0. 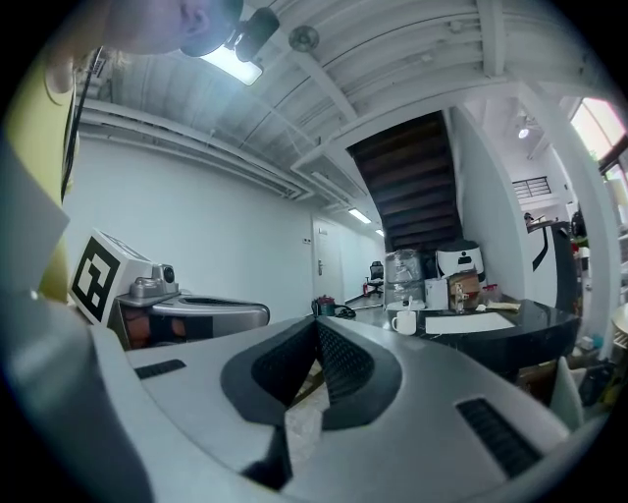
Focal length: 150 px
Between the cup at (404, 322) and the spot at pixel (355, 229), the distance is 438 cm.
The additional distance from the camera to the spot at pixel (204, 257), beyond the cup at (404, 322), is 100 cm.
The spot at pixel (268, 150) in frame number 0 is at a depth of 190 cm.
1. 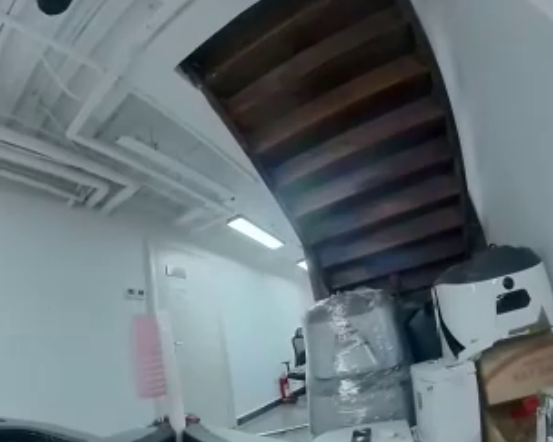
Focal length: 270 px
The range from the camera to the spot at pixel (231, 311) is 335 cm.
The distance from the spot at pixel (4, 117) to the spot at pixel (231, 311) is 312 cm.
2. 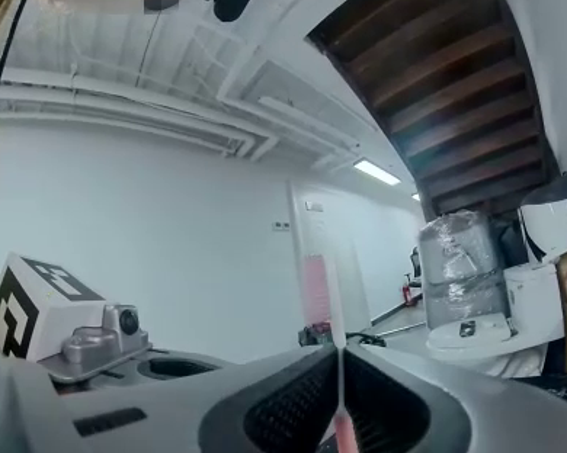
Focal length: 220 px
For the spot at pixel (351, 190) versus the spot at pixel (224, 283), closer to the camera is the spot at pixel (224, 283).
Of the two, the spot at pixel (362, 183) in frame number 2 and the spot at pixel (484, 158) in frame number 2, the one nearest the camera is the spot at pixel (484, 158) in frame number 2.
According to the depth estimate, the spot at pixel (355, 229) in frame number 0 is 473 cm from the camera.
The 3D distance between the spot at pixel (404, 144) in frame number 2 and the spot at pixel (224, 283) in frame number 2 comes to 208 cm.
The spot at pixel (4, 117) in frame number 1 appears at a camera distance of 136 cm.
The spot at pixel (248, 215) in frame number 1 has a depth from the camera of 353 cm.
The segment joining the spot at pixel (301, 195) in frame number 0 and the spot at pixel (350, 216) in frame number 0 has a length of 233 cm.
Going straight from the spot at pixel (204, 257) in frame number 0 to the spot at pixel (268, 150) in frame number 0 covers 172 cm.
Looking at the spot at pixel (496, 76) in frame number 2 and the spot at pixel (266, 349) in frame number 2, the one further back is the spot at pixel (266, 349) in frame number 2.
